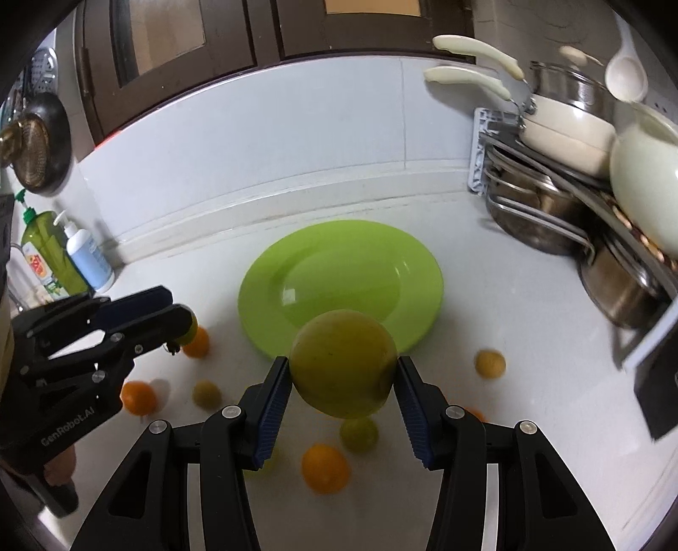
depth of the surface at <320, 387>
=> 97 millimeters
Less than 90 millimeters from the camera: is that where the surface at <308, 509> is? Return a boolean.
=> False
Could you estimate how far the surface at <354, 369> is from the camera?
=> 95 millimeters
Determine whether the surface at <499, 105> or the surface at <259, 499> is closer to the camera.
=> The surface at <259, 499>
